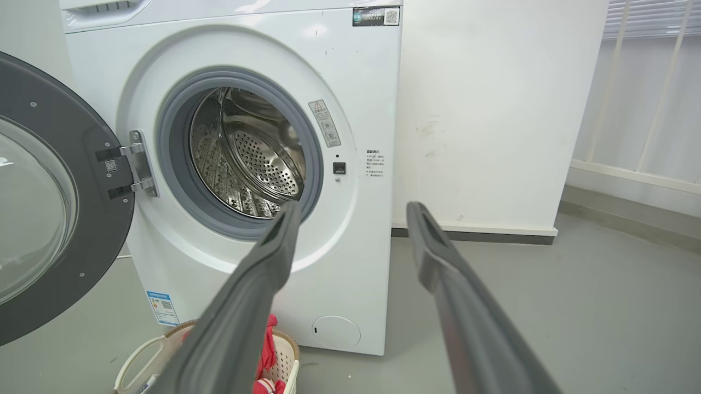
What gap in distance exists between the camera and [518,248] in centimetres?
106.0

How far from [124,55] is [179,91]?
4.13 inches

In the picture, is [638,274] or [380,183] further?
[638,274]

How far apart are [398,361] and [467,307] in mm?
695

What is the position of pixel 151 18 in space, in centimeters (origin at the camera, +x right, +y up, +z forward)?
(-31.8, 28.6, 42.5)

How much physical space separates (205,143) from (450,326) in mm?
887

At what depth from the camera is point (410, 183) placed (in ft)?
3.540

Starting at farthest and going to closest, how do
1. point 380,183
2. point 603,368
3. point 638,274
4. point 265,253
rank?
1. point 638,274
2. point 603,368
3. point 380,183
4. point 265,253

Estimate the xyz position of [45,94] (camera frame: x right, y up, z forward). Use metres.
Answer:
(-0.471, 0.155, 0.397)

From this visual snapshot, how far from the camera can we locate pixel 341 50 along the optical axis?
39.7cm

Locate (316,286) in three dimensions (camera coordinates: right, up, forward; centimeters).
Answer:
(-6.6, -19.6, 57.2)

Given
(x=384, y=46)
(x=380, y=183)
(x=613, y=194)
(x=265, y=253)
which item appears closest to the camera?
(x=265, y=253)

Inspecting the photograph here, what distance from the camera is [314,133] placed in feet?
1.553

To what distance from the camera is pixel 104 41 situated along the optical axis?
1.471 ft

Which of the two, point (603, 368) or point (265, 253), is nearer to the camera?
point (265, 253)

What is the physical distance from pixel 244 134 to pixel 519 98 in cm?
93.3

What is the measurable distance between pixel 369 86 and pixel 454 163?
0.716 metres

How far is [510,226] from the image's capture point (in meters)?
1.075

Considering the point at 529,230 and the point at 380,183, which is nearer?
the point at 380,183

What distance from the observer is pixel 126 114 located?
1.687 feet

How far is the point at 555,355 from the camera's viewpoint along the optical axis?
63.8 cm

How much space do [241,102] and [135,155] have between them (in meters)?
0.400

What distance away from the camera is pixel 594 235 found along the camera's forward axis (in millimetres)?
1135
